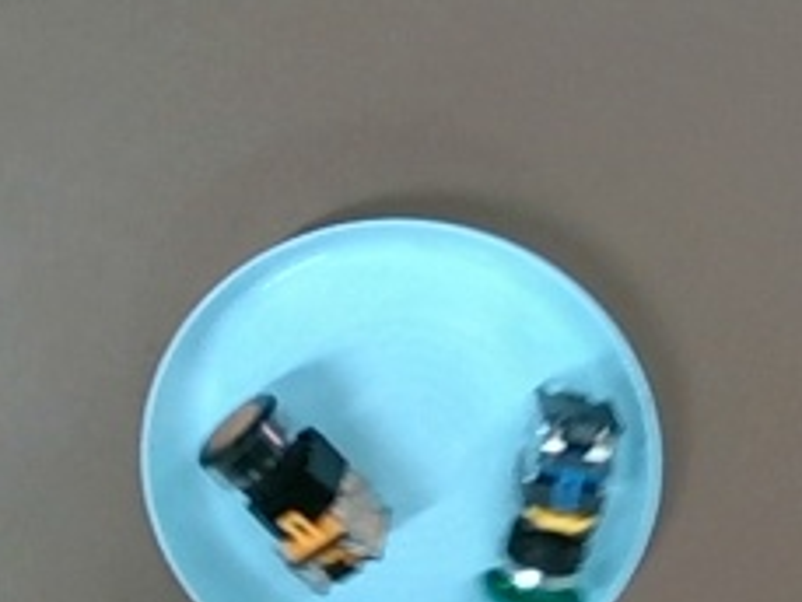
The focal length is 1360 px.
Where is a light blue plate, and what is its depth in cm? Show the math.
Pixel: (404, 337)
Opposite edges: (141, 460), (660, 460)
Size in pixels = 660 − 141 = 519 px
Actual size ≈ 18.4 cm
Depth = focal length × actual size ÷ size in pixels = 1360 × 18.4 ÷ 519 = 48.2 cm
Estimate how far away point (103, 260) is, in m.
0.476
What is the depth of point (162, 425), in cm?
48.0
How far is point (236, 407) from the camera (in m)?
0.487
